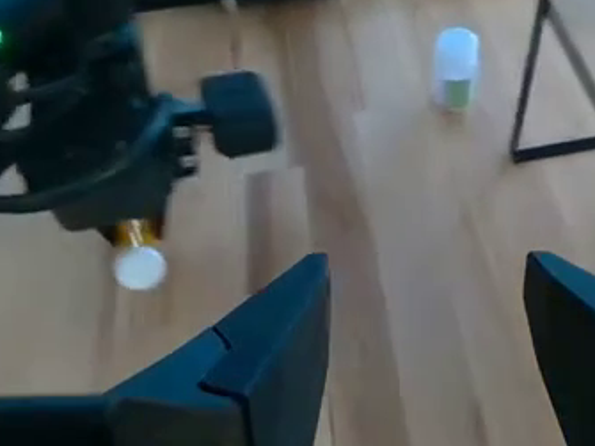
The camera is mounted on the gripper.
After a vertical cut through the gripper's center, which piece, right or left, should I keep to get rid of the yellow bottle at 141,262?
Right.
With x growing to the right, is centre_x minus the yellow bottle at 141,262's x less than zero?
No.
